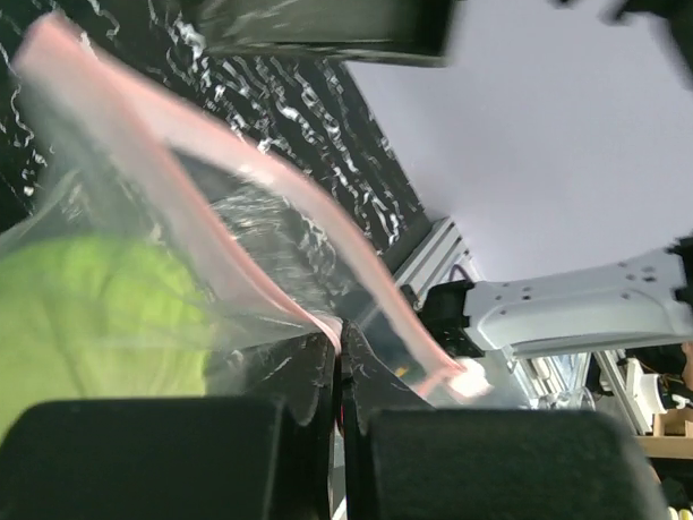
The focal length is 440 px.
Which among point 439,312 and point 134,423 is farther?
point 439,312

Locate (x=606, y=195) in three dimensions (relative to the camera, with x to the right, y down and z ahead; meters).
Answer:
(0.397, -0.099, 0.670)

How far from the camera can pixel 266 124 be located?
0.545 metres

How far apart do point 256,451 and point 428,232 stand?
74.5 centimetres

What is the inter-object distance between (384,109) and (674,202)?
455 mm

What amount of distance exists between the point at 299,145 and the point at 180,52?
0.171 m

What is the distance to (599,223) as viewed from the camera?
698mm

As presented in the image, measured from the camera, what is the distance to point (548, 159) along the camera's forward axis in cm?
67.9

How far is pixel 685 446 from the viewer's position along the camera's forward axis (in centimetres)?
338.1

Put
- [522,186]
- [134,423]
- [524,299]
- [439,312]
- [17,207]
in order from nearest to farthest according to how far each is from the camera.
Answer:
[134,423], [17,207], [524,299], [439,312], [522,186]

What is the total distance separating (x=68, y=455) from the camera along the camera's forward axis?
0.031 m

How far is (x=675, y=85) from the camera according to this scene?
1.843 feet

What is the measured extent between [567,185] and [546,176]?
3.5 centimetres

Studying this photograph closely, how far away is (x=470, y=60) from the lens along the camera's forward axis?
0.653m

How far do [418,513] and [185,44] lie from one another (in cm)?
55.6

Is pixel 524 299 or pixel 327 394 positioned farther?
pixel 524 299

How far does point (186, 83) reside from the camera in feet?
1.563

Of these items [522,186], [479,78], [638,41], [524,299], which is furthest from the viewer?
[522,186]

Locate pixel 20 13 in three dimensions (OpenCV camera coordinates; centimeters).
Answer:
(-27.6, -20.9, 37.6)

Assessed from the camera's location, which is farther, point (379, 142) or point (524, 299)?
point (379, 142)

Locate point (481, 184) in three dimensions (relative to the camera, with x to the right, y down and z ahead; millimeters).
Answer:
(229, -129, 749)

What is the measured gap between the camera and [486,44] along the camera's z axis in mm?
633
